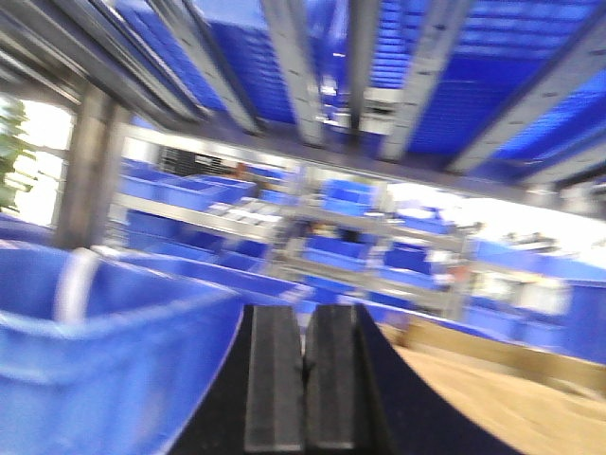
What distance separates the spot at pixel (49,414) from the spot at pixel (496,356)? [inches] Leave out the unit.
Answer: 19.2
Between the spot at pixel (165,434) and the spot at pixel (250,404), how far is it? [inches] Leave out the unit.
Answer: 19.9
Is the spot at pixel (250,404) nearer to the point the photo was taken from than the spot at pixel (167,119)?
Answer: Yep
